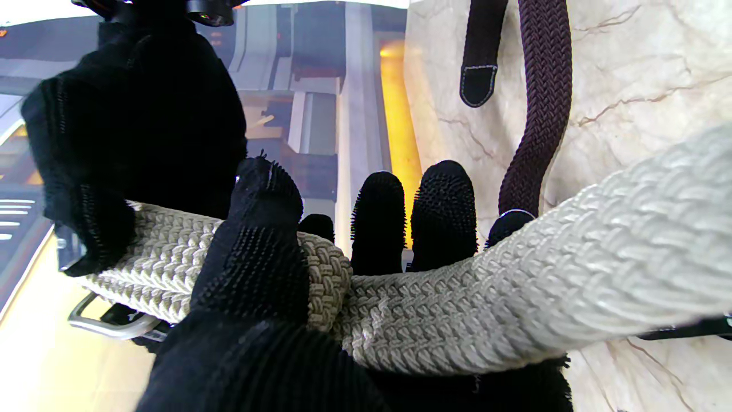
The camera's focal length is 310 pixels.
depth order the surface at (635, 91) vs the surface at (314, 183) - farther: The surface at (314, 183).
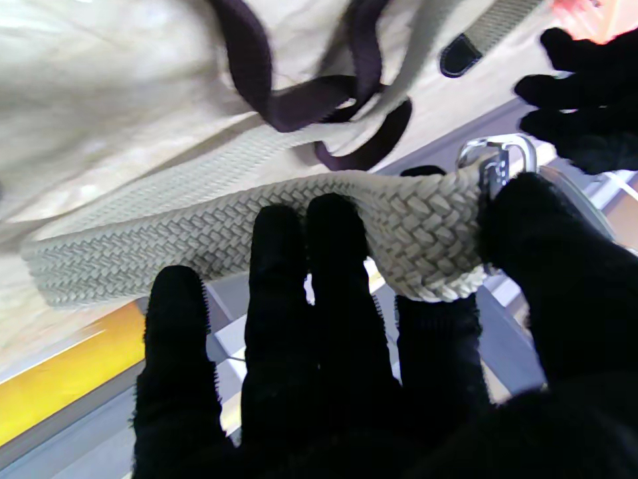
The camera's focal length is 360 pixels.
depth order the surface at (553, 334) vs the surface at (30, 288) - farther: The surface at (30, 288).
